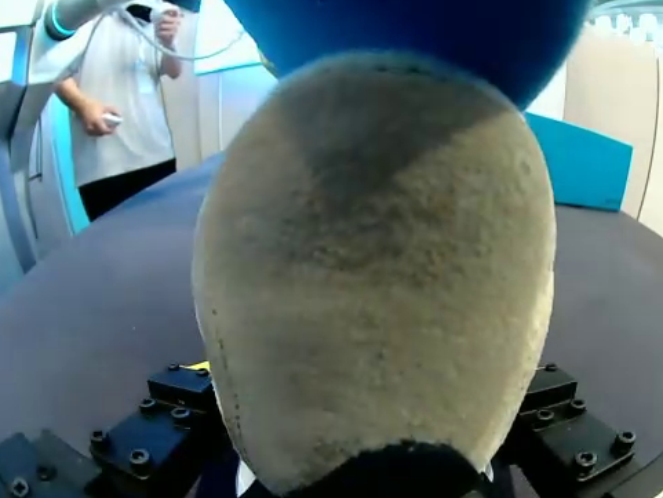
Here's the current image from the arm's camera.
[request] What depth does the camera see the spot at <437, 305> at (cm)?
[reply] 4.3 centimetres
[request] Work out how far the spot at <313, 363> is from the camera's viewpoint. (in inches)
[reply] 1.8 inches
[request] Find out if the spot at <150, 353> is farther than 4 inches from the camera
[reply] yes
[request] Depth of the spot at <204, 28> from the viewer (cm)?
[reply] 142.6 centimetres
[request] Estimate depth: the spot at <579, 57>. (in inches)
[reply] 44.7 inches
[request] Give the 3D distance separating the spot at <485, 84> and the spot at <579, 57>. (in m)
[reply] 2.428 metres
